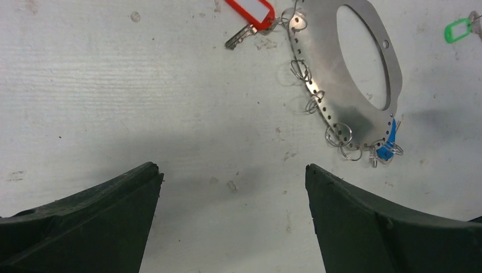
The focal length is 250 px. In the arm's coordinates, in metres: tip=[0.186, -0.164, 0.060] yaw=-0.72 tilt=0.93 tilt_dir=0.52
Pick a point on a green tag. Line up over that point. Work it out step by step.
Green tag: at (457, 29)
Where the gripper would land: (208, 159)
Offset right in the image ≈ 0.316 m
Offset up in the image ≈ 0.151 m
Image right, in the arm's axes = (cos(yaw), sin(yaw)) = (cos(-0.72), sin(-0.72)) = (0.752, -0.659)
Image up, in the arm's axes = (-sin(yaw), cos(yaw)) = (0.659, 0.752)
Move = offset right * image right + offset up * image up = 0.316 * (0.752, -0.659) + 0.151 * (0.659, 0.752) = (0.337, -0.095) m
New position = tip + move = (0.186, -0.164) + (0.337, -0.095) = (0.523, -0.259) m
Length of the move = sqrt(0.337^2 + (-0.095)^2) = 0.350 m
Already lined up (within 0.02 m)? 0.350 >= 0.02, so no
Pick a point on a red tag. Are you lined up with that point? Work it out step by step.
Red tag: at (261, 11)
Where the gripper would land: (208, 159)
Offset right in the image ≈ 0.043 m
Offset up in the image ≈ 0.121 m
Image right, in the arm's axes = (cos(yaw), sin(yaw)) = (cos(-0.72), sin(-0.72)) = (0.752, -0.659)
Image up, in the arm's axes = (-sin(yaw), cos(yaw)) = (0.659, 0.752)
Move = offset right * image right + offset up * image up = 0.043 * (0.752, -0.659) + 0.121 * (0.659, 0.752) = (0.112, 0.063) m
New position = tip + move = (0.186, -0.164) + (0.112, 0.063) = (0.298, -0.101) m
Length of the move = sqrt(0.112^2 + 0.063^2) = 0.129 m
Lined up (within 0.02 m)? 0.129 >= 0.02, so no
